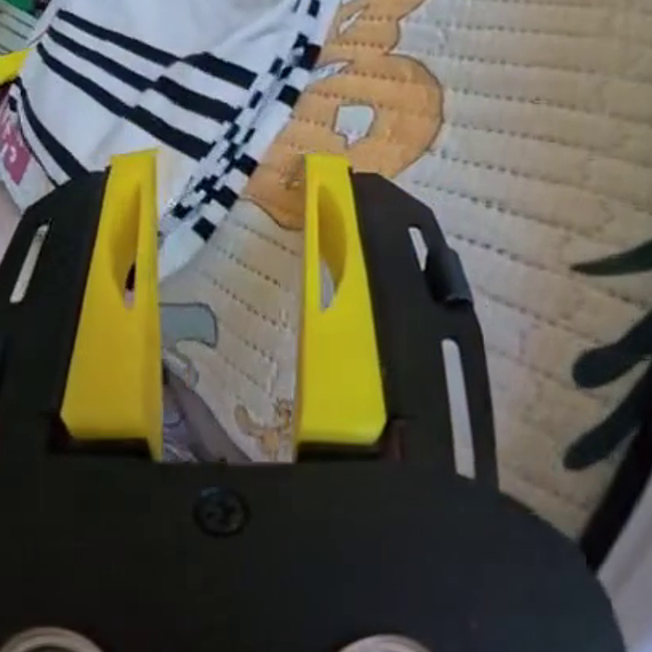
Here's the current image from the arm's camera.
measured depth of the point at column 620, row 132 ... 0.115 m.
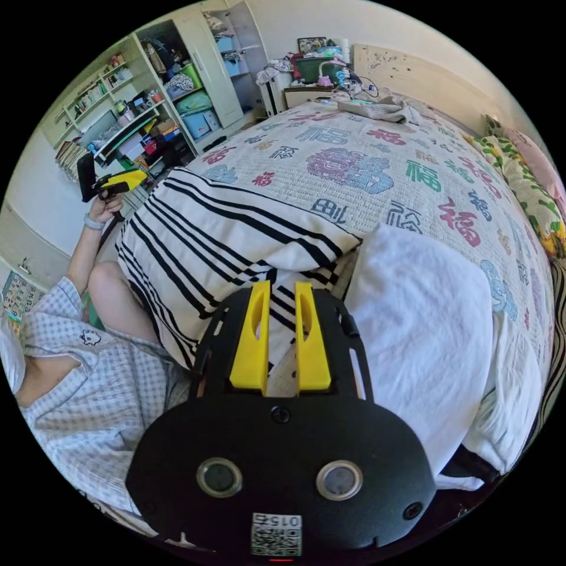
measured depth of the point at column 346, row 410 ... 0.044 m.
